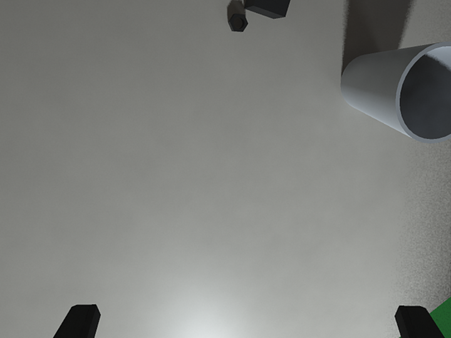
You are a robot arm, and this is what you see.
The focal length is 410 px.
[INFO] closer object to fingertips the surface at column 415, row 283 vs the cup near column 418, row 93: The cup near column 418, row 93.
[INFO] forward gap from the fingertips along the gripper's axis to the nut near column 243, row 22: 252 mm.
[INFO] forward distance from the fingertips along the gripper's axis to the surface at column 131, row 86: 217 mm.
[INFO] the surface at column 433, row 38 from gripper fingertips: 342 mm.
